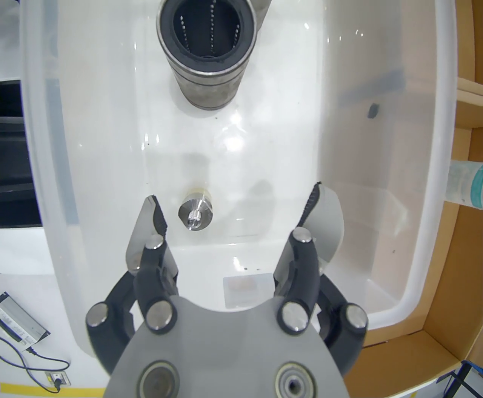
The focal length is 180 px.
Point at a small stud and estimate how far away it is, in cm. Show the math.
Location: (196, 217)
Edges: (178, 210), (212, 210)
Apparent size = 212 − 178 = 34 px
Physical size ≈ 2.5 cm
Depth = focal length × physical size / apparent size = 180 × 2.5 / 34 = 13.2 cm
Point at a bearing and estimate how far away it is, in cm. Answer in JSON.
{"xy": [205, 84], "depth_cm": 10.2}
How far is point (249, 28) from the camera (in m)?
0.09
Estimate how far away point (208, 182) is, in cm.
17.2
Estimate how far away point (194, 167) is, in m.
0.17
